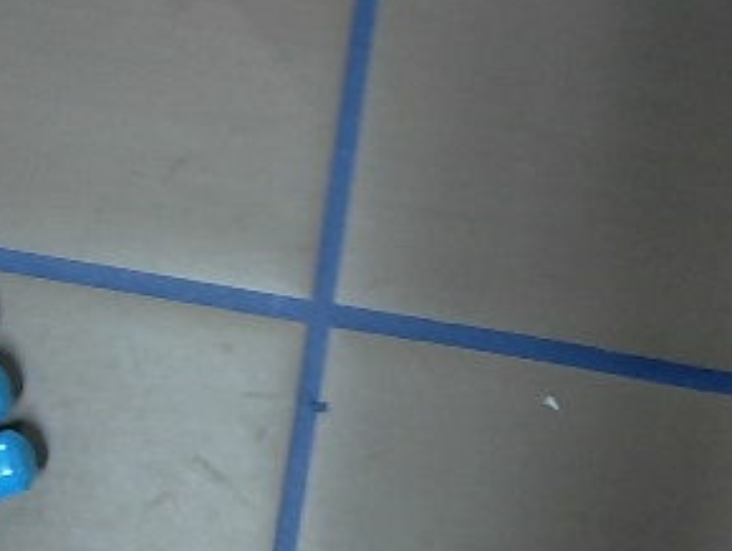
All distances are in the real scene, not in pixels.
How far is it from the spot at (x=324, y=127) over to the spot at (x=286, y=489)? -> About 15.7 cm.
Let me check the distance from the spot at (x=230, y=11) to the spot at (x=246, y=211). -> About 8.5 cm.
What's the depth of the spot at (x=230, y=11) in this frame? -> About 49.7 cm.
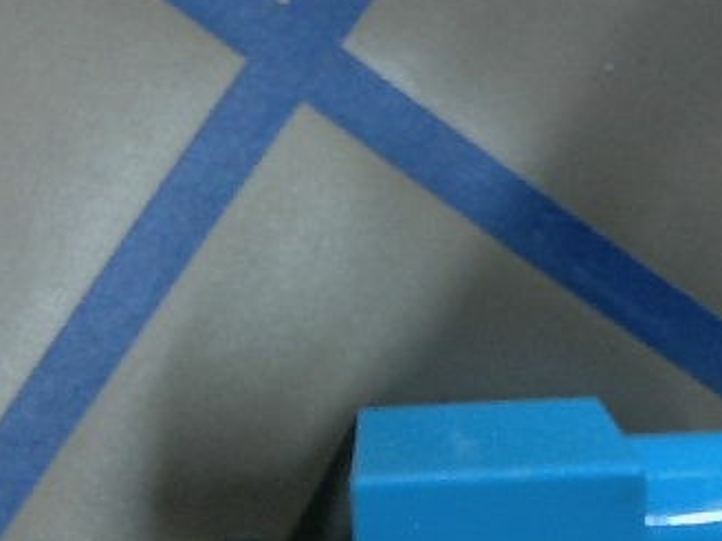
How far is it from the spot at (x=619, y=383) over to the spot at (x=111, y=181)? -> About 8.4 cm.
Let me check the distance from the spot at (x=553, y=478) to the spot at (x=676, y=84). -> About 6.4 cm.
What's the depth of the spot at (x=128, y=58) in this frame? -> About 15.4 cm.
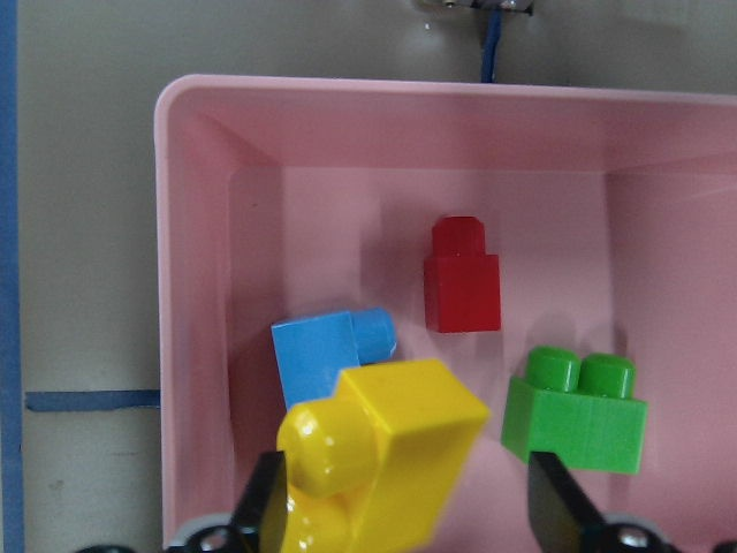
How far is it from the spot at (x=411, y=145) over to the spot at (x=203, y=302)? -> About 11.6 cm.
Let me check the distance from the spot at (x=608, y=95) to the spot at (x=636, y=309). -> About 15.7 cm.
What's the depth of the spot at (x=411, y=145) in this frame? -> About 24.7 cm.
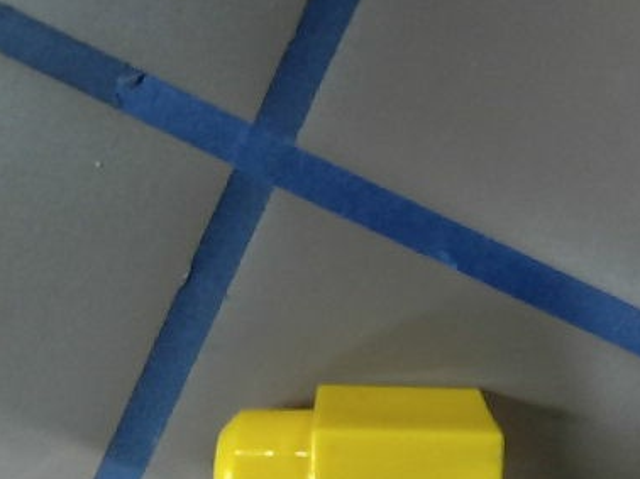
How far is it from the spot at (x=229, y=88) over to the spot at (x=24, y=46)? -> About 4.6 cm.
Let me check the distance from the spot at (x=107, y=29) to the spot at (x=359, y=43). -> About 5.5 cm.
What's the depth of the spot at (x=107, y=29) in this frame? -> About 17.5 cm.
